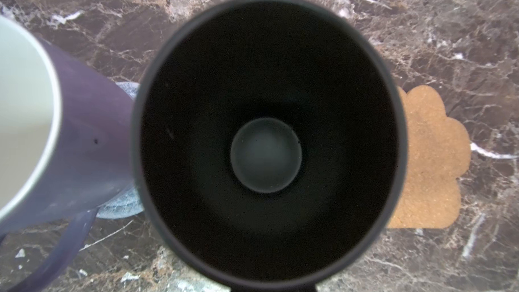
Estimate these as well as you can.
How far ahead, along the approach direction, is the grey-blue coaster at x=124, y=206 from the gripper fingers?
About 57 millimetres, forward only.

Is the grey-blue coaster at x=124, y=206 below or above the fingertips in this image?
The grey-blue coaster at x=124, y=206 appears above the fingertips in the image.

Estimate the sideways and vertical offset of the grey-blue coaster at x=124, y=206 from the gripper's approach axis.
Move 117 millimetres left and 23 millimetres down.

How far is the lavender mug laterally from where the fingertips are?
Estimate: 80 millimetres left.

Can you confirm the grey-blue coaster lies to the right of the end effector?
no

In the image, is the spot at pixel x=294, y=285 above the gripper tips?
No.

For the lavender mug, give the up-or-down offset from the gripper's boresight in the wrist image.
65 millimetres up.

